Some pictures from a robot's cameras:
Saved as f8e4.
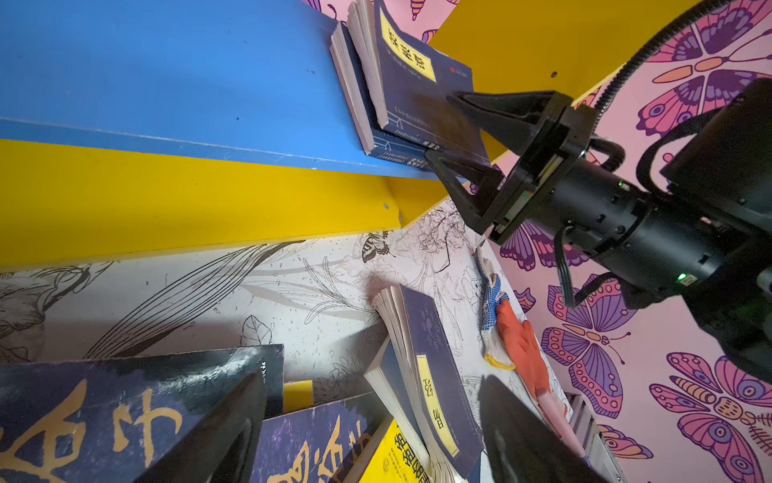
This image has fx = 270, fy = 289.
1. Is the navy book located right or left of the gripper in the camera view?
left
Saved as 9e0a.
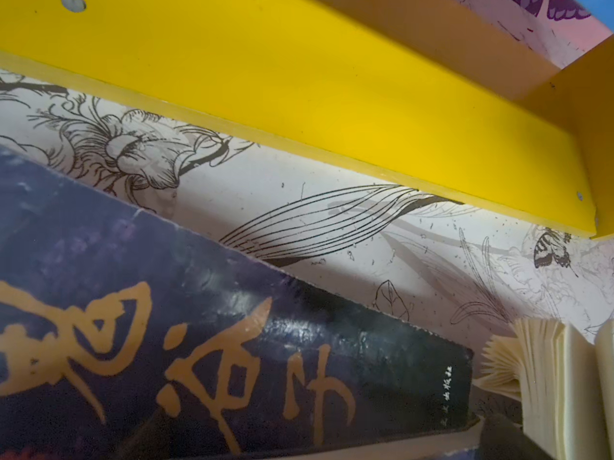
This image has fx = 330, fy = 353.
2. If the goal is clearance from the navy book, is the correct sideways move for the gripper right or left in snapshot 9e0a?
right
